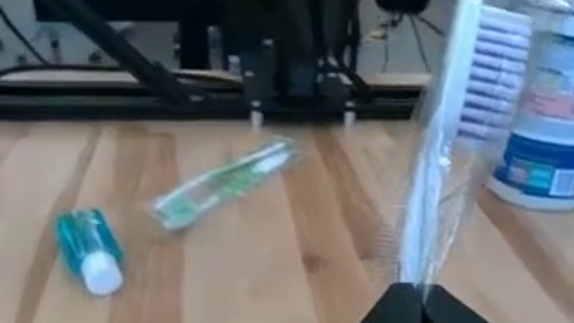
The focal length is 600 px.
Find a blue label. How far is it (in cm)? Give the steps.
Position in the image: (545, 167)
Opposite edges: (539, 195), (547, 144)
Apparent size = √((547 − 539)² + (195 − 144)²) = 52 px
Real size ≈ 4.8 cm
Distance = focal length × real size / apparent size = 600 × 4.8 / 52 = 55.4 cm
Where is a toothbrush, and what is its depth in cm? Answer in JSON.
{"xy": [222, 184], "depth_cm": 54.1}
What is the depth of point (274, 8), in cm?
33.0
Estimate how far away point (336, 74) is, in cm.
73.3
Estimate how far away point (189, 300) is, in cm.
40.6
